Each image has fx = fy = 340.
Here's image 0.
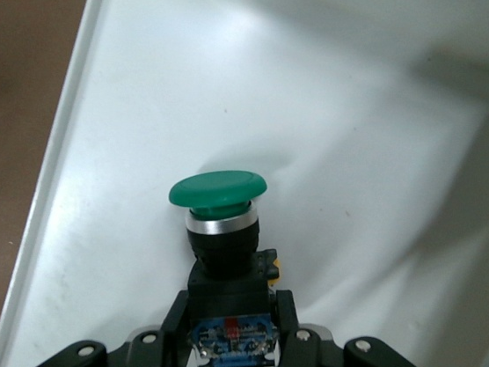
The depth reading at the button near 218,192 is 13.3 centimeters.
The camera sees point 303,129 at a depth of 20.2 centimeters.
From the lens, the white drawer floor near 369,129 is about 20.0 centimeters away.
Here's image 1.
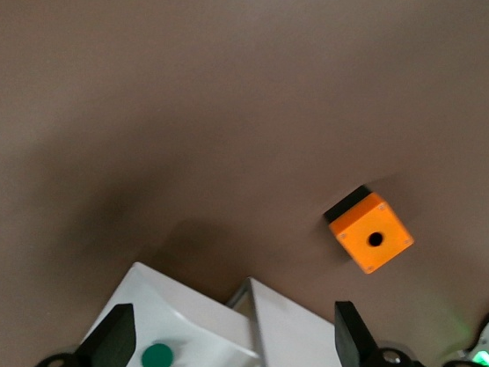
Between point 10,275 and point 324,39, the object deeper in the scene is point 10,275.
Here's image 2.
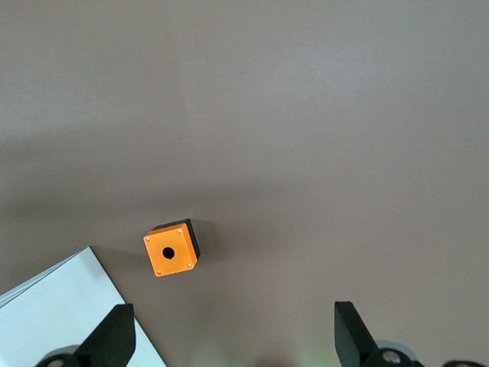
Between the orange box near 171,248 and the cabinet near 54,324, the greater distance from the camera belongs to the orange box.
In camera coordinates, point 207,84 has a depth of 60.3 centimeters.
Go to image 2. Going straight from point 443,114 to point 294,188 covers 28.8 centimeters.
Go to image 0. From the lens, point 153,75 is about 20.2 centimeters away.
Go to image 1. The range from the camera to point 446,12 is 39.1 centimeters.
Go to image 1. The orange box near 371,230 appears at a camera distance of 41.5 centimeters.
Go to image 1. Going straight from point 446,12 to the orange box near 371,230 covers 27.5 centimeters.
